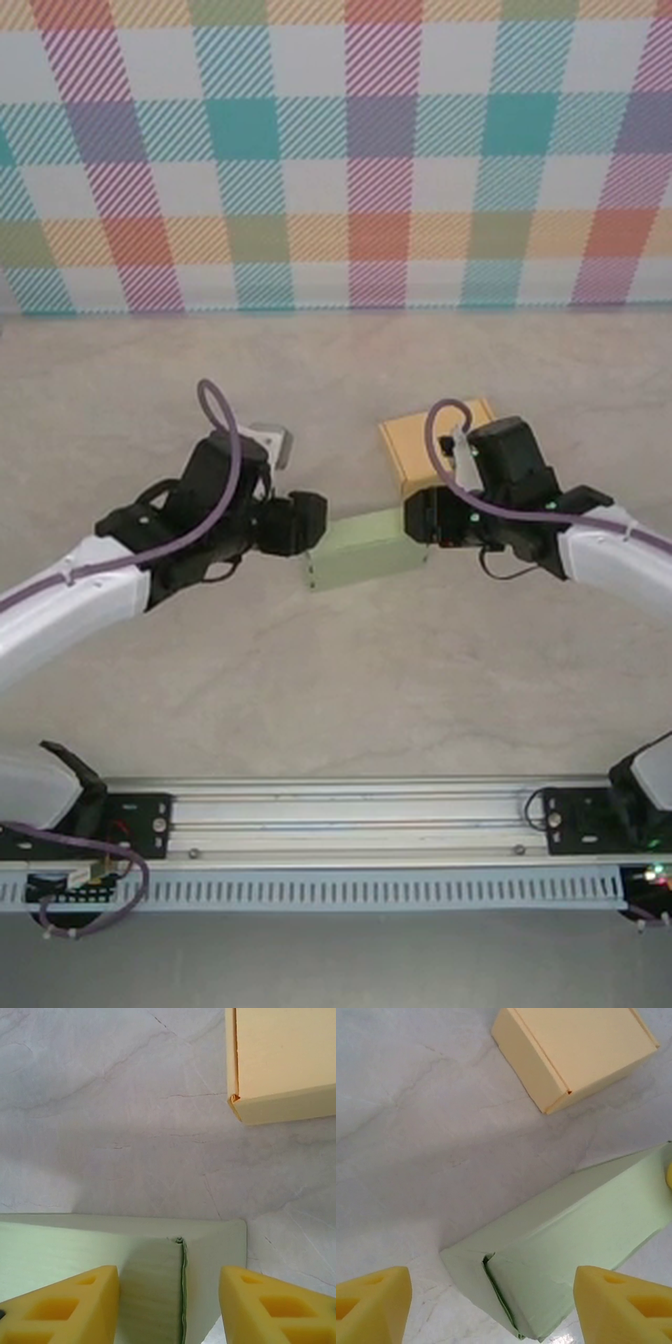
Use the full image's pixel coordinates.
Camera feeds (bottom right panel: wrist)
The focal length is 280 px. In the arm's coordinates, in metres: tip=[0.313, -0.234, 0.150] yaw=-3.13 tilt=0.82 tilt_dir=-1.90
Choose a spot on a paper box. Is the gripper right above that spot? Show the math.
Paper box: pixel (578, 1239)
Going straight down, the gripper lands at: (433, 1272)
Offset right in the image ≈ 0.053 m
Offset up in the image ≈ 0.016 m
Image right, in the arm's axes = (cos(yaw), sin(yaw)) = (cos(-3.13), sin(-3.13)) = (-1.000, -0.012)
Image up, in the arm's axes = (-sin(yaw), cos(yaw)) = (0.012, -1.000)
Move = offset right * image right + offset up * image up = 0.053 * (-1.000, -0.012) + 0.016 * (0.012, -1.000) = (-0.053, -0.017) m
Goal = tip + move = (0.313, -0.234) + (-0.053, -0.017) = (0.260, -0.251) m
Length of the move = sqrt((-0.053)^2 + (-0.017)^2) = 0.056 m
Lined up (within 0.02 m)? 0.056 >= 0.02, so no
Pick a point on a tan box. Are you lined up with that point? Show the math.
Tan box: pixel (578, 1050)
Going straight down, the gripper lands at: (433, 1272)
Offset right in the image ≈ 0.116 m
Offset up in the image ≈ 0.196 m
Image right, in the arm's axes = (cos(yaw), sin(yaw)) = (cos(-3.13), sin(-3.13)) = (-1.000, -0.012)
Image up, in the arm's axes = (-sin(yaw), cos(yaw)) = (0.012, -1.000)
Move = offset right * image right + offset up * image up = 0.116 * (-1.000, -0.012) + 0.196 * (0.012, -1.000) = (-0.114, -0.197) m
Goal = tip + move = (0.313, -0.234) + (-0.114, -0.197) = (0.199, -0.431) m
Length of the move = sqrt((-0.114)^2 + (-0.197)^2) = 0.228 m
Lined up (within 0.02 m)? 0.228 >= 0.02, so no
